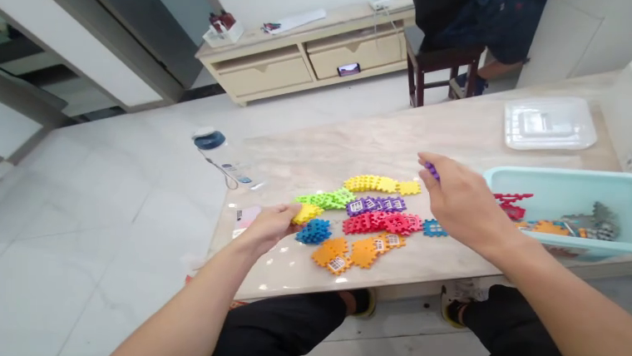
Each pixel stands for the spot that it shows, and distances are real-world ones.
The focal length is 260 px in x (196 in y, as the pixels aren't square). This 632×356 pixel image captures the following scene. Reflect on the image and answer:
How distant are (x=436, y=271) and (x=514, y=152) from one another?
1.468ft

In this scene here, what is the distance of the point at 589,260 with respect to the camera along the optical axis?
0.347 m

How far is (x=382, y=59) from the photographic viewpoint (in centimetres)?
179.9

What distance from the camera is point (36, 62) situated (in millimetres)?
2570

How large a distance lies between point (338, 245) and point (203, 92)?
2.702 meters

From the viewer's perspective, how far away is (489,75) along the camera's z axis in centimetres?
130.7

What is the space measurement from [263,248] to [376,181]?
345 mm

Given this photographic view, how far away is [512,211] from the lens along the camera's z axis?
1.543 ft

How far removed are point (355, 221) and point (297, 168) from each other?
311mm

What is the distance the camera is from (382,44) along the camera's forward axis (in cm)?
173.7

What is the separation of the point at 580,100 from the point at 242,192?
966mm

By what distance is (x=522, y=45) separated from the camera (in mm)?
1018

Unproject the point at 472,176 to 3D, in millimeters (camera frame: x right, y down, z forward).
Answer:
(170, -4, 270)

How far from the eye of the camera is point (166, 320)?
0.268 metres

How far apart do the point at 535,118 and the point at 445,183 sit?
24.29 inches

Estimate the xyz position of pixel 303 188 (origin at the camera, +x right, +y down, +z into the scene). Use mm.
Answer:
(-30, 43, 722)

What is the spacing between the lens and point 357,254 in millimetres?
503

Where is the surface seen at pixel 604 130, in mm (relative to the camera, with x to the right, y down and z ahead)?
(694, -158, 572)
